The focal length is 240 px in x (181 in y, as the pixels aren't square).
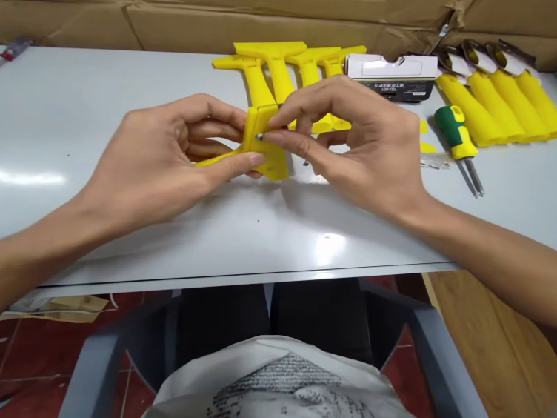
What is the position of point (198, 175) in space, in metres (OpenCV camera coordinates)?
(-0.047, -0.027, 0.140)

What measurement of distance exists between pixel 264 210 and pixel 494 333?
3.808 feet

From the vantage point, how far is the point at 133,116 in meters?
0.121

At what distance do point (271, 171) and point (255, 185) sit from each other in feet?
0.139

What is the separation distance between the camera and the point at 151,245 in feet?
0.710

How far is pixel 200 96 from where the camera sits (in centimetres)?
14.2

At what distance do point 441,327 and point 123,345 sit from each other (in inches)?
20.30

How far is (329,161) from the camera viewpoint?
0.149 meters

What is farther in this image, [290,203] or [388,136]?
[290,203]

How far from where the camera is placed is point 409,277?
3.678 feet

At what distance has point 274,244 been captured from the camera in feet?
0.752

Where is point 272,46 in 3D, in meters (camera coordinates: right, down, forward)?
(-0.008, -0.277, 0.275)

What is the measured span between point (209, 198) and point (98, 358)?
1.243 feet

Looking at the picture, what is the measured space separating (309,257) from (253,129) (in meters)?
0.159

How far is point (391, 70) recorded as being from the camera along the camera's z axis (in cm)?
27.3

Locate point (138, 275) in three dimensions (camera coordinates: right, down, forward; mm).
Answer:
(-120, 74, 215)

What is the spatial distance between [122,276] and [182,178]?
5.82 inches

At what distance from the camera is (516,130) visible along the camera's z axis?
0.267 m

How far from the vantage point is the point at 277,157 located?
0.650 ft
